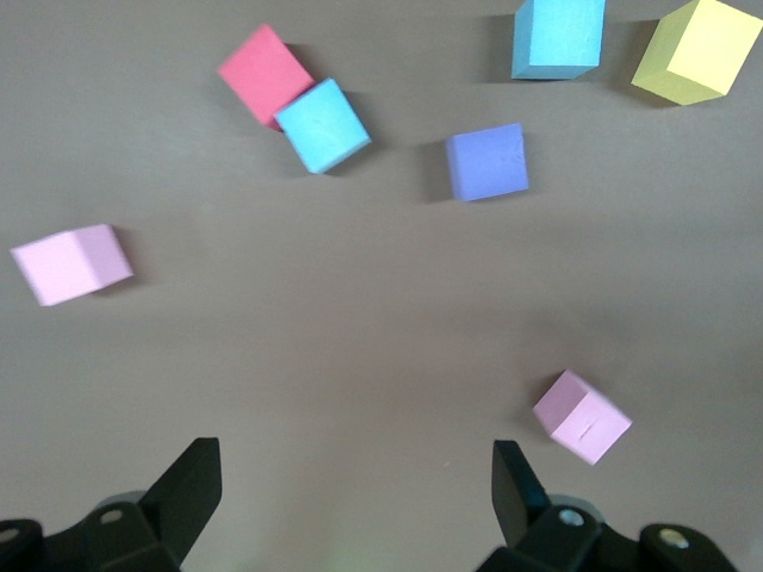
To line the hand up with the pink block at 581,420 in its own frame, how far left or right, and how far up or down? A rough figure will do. 21 cm right, then 10 cm down.
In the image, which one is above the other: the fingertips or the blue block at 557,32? The blue block at 557,32.
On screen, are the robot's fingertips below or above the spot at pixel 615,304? Below.
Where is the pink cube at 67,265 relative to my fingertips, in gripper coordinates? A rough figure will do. 29 cm left, then 6 cm up, then 28 cm forward.
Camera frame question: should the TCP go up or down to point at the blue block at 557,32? Up.
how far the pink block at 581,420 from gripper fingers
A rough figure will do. 39 cm.
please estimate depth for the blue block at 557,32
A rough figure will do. 39 cm.
